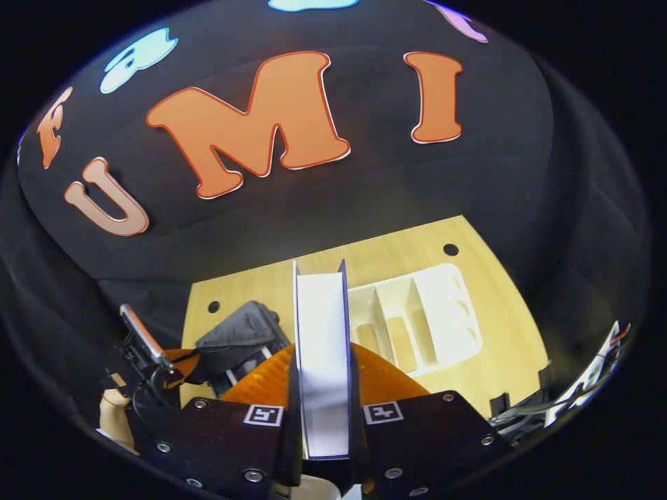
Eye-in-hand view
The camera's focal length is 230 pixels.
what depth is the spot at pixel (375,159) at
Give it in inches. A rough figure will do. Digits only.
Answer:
19
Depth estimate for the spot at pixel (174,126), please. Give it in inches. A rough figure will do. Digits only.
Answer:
11
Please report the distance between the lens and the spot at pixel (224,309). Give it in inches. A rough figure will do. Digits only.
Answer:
28
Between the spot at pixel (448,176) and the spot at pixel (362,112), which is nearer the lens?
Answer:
spot at pixel (362,112)
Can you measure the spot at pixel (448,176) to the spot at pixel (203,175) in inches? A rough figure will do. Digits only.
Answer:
26
